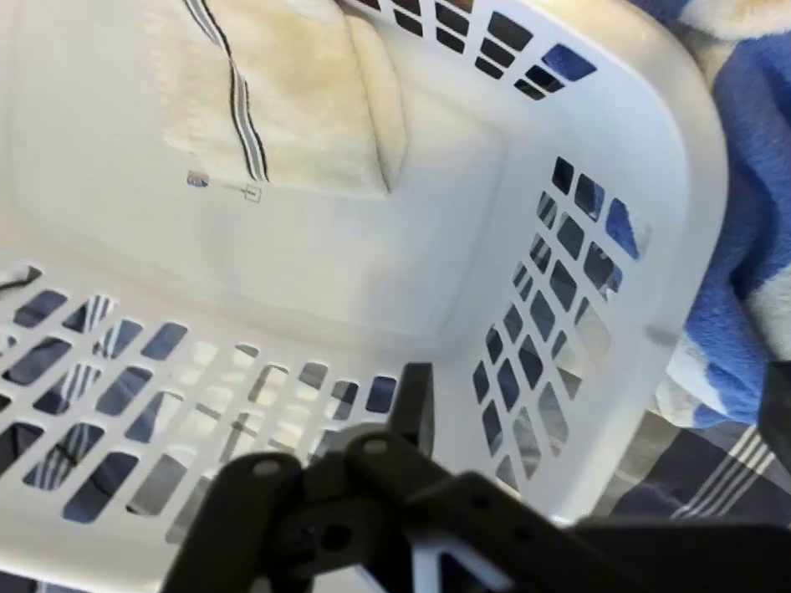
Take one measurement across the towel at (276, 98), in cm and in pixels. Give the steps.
True span: about 18.9 cm
Opposite edges: (160, 98), (399, 98)
Span in pixels = 399 - 160 = 239 px
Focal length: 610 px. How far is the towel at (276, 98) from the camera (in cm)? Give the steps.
Distance = focal length * true span / span in pixels = 610 * 18.9 / 239 = 48.2 cm
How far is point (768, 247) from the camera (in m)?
0.293
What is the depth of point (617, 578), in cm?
7.4
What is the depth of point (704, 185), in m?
0.279
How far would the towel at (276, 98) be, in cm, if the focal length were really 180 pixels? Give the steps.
Distance = focal length * true span / span in pixels = 180 * 18.9 / 239 = 14.2 cm
